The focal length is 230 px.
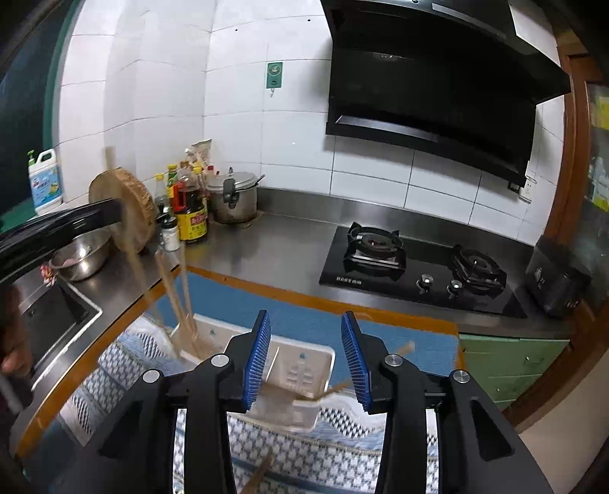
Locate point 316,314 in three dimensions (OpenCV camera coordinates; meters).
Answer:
(0.029, 0.117, 0.483)

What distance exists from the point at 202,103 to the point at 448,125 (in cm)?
109.6

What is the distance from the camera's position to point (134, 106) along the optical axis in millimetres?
541

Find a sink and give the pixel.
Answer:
(50, 315)

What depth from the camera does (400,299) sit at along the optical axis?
596 mm

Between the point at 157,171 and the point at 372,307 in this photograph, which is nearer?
the point at 372,307

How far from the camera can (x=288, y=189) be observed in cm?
101.4

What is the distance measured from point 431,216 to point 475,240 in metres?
0.258

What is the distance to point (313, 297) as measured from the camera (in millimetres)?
559

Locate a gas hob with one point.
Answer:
[415, 266]

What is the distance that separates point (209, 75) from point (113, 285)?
1027 mm

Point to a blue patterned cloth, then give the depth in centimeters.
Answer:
(297, 319), 47.0 centimeters

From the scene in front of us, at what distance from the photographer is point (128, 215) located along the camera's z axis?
0.595 meters

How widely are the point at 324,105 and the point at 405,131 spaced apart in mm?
340

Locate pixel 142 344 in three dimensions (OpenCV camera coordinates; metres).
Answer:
(-0.326, 0.174, 0.369)

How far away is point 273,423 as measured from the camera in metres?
0.276

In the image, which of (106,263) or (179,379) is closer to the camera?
(179,379)

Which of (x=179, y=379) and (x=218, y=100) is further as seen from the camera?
(x=218, y=100)

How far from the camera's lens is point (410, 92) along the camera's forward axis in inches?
24.49

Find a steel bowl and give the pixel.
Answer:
(80, 255)

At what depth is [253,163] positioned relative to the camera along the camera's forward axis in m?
1.006

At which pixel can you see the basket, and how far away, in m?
(305,365), 0.271 m

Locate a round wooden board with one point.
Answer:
(126, 205)
